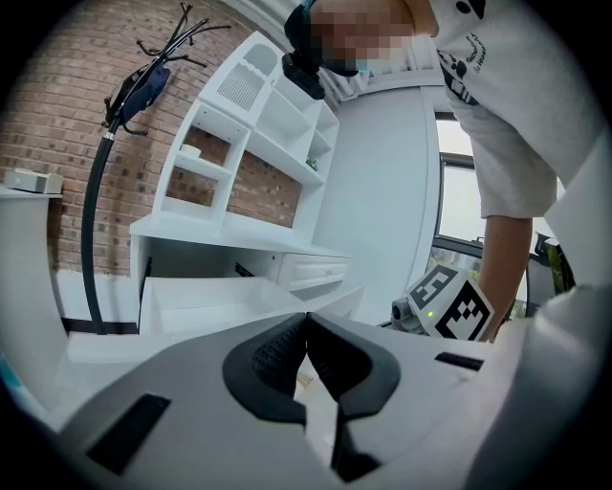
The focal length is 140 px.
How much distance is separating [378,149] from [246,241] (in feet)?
4.91

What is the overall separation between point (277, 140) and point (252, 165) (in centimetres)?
27.8

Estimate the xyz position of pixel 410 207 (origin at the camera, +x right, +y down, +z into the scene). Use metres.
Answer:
(0.858, -0.282, 1.017)

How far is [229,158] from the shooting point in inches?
27.32

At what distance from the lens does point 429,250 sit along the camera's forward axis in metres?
0.91

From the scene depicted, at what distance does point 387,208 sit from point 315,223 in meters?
0.64

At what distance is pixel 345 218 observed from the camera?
133.5 cm

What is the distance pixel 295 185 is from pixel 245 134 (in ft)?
2.39

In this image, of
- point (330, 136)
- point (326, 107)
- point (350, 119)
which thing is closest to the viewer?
point (326, 107)

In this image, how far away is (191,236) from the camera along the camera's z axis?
25.0 cm

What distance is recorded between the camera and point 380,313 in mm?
1077

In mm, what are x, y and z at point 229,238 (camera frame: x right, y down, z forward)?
(-192, -8, 346)

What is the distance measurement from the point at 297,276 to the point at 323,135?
130.8 centimetres

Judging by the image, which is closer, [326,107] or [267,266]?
[267,266]

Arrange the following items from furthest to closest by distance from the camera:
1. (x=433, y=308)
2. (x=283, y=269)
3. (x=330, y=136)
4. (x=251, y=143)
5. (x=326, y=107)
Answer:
(x=330, y=136) → (x=326, y=107) → (x=251, y=143) → (x=283, y=269) → (x=433, y=308)

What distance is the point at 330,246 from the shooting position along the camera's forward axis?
1.40m

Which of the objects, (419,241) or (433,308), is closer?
(433,308)

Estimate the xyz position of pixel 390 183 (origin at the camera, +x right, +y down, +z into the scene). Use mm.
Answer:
(748, -514, 1119)

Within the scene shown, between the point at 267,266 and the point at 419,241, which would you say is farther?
the point at 419,241

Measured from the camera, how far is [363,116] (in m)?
1.30

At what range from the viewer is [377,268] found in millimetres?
1134

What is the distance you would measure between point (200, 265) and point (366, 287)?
49.03 inches

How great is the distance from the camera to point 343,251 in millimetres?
1315
